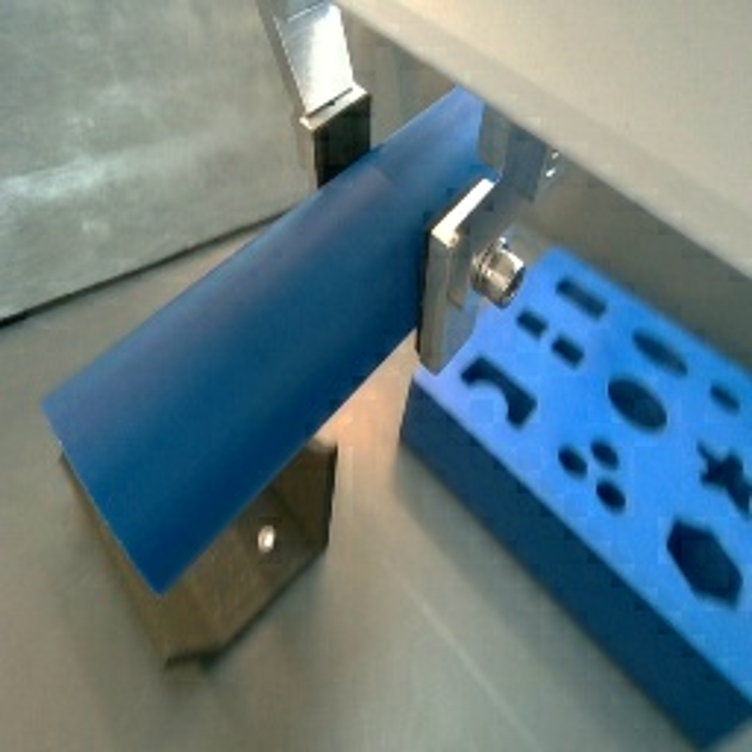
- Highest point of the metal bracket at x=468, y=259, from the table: 0.222 meters
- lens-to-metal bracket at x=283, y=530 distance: 0.286 meters
